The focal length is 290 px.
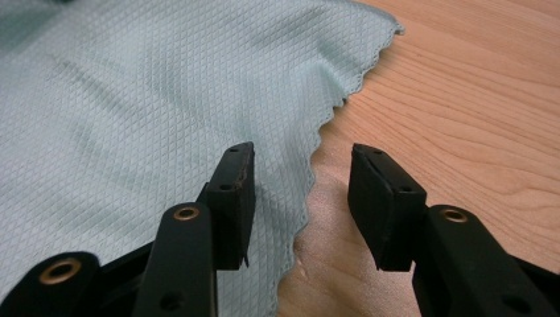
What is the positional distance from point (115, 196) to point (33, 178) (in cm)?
3.1

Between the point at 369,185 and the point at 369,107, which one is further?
the point at 369,107

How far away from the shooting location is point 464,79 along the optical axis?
14.2 centimetres

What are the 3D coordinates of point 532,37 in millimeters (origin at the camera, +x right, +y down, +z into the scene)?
(141, -67, 159)

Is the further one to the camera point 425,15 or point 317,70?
point 425,15

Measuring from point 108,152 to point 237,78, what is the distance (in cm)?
6.1

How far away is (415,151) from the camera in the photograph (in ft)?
0.40

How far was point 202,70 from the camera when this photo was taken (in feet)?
0.43

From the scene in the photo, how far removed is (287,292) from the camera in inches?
3.53

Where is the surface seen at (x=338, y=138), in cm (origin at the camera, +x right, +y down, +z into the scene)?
(2.5, -0.9, 12.2)

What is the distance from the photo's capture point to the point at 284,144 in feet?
0.35

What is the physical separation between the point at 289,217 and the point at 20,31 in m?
0.15

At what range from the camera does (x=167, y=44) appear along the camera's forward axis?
0.457 feet

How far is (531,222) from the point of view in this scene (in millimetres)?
106

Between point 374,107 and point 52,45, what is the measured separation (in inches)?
6.11

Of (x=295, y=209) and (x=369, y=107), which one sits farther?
(x=369, y=107)

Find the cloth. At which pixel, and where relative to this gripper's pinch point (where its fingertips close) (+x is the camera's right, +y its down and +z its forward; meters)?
(145, 99), offset (-0.064, -0.031, 0.006)

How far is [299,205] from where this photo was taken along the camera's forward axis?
9.6 centimetres
